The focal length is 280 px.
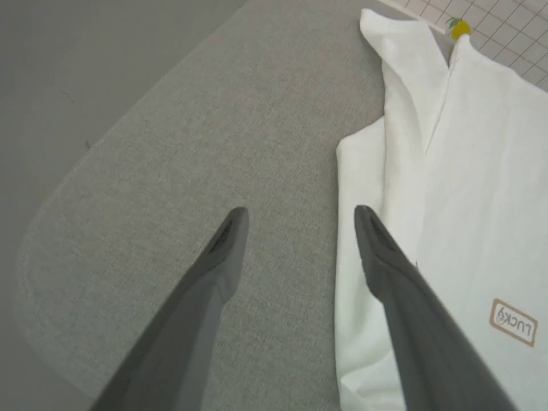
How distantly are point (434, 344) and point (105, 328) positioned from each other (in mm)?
183

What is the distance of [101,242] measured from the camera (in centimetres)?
18.9

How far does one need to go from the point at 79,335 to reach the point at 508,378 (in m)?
0.29

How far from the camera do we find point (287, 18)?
0.956ft

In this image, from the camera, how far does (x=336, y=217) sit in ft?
0.69

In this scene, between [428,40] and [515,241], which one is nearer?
[515,241]

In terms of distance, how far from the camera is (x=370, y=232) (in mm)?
94

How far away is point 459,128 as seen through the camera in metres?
0.25

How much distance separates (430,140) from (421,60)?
0.11 metres

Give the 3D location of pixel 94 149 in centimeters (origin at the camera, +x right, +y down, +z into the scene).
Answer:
(-13.2, -4.1, 21.0)

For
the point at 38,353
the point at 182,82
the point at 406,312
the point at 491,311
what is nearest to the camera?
the point at 406,312

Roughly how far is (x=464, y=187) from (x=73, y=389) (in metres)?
0.31

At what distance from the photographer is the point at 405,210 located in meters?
0.21

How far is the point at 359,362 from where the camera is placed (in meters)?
0.18

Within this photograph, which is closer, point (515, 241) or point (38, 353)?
point (38, 353)

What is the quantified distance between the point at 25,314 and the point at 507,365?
1.055 ft

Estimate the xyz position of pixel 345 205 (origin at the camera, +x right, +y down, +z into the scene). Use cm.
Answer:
(5.4, 0.0, 21.2)

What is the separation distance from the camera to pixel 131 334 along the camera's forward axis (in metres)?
0.17

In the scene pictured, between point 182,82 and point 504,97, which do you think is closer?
point 182,82

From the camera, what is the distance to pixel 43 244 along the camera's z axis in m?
0.18

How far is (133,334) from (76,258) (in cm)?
6.1

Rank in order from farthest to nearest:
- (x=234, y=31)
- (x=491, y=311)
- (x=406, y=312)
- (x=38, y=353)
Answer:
1. (x=234, y=31)
2. (x=491, y=311)
3. (x=38, y=353)
4. (x=406, y=312)

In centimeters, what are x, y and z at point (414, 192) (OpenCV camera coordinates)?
(11.4, -1.1, 22.1)
